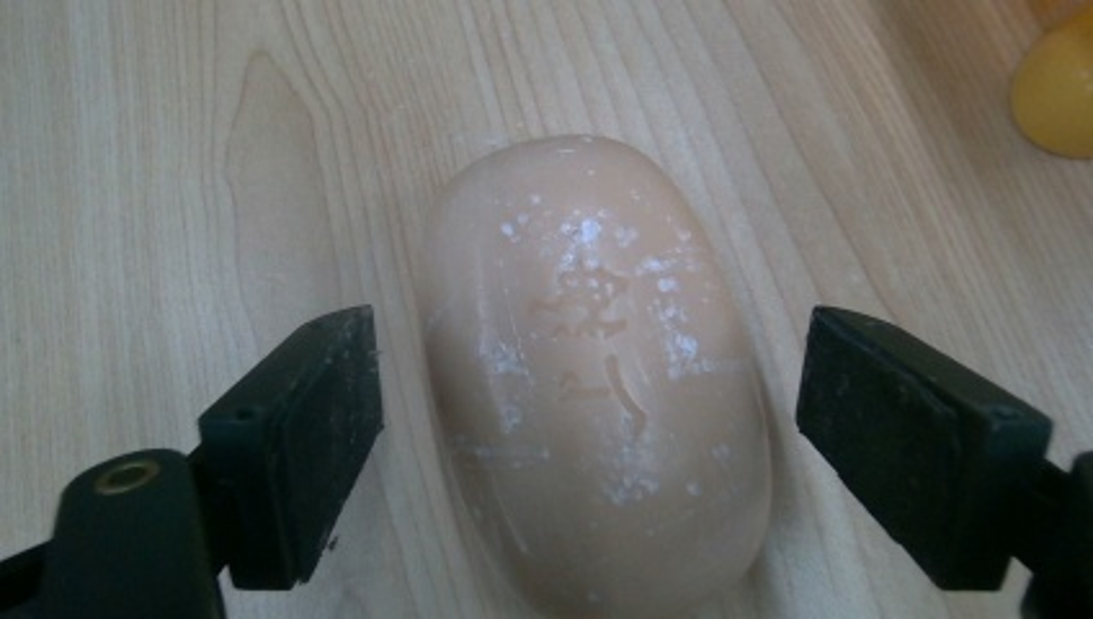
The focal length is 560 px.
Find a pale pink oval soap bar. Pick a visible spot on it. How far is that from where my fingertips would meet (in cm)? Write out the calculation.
Where the fingertips would meet: at (589, 352), depth ~ 11.2 cm
Pale pink oval soap bar: at (594, 367), depth ~ 9.1 cm
Forward = object depth - fingertip depth = 9.1 - 11.2 = -2.1 cm
Right of the fingertips ~ -0.1 cm
Down from the fingertips ~ 0.1 cm
Total distance = sqrt(forward**2 + right**2 + down**2) = sqrt((-2.1)**2 + (-0.1)**2 + 0.1**2) = 2.1 cm
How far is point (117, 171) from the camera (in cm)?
13.2
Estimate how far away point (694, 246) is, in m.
0.087
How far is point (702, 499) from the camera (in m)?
0.088
